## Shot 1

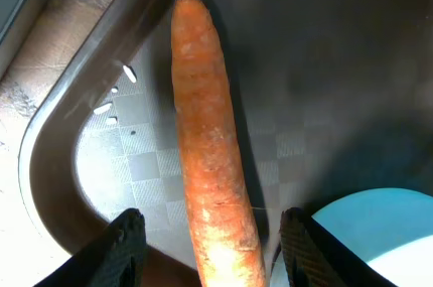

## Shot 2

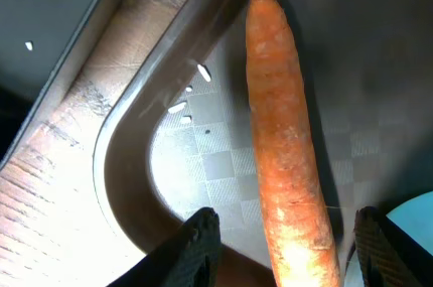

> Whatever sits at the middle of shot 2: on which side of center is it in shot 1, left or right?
Left
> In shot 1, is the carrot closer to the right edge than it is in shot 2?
No
